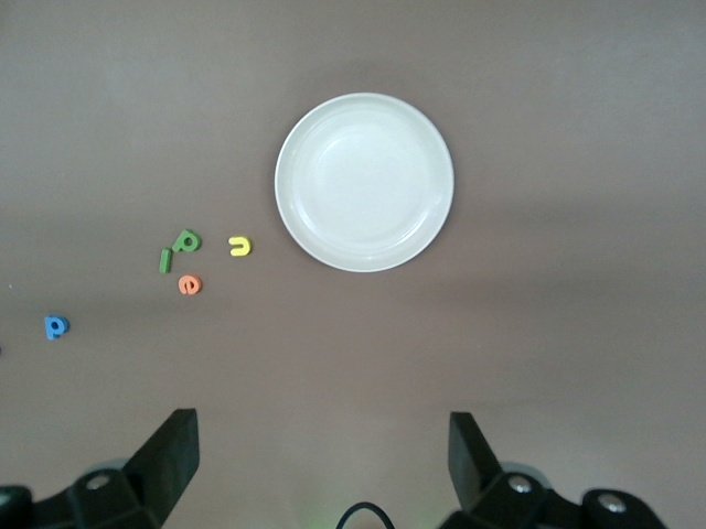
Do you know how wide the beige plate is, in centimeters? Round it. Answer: Around 20 cm, I'd say.
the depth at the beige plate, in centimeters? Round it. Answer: It's about 50 cm away.
